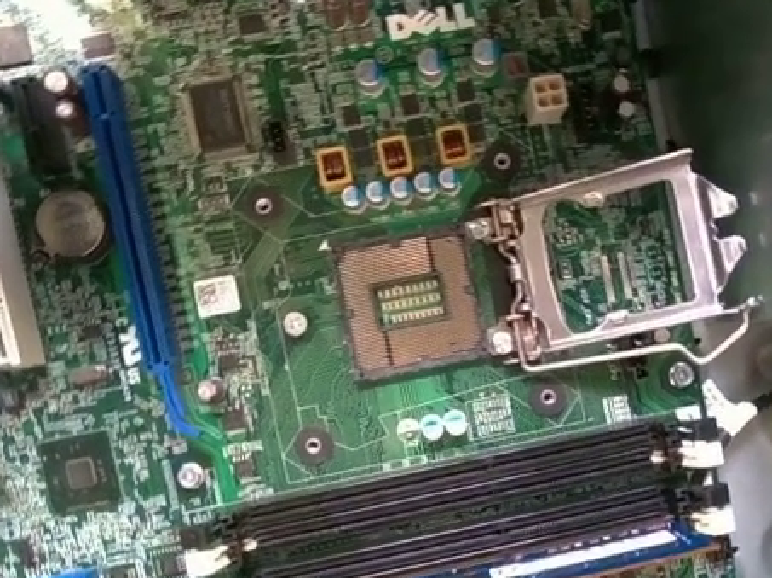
Suppose a straight sweep across the picture passes the square processor socket and then the white latch clips. Does it end on the left or right side? Format: JSON

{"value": "right"}

Would 'it's to the left of the square processor socket' be a correct hint for locating the white latch clips in this photo? Format: JSON

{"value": "no"}

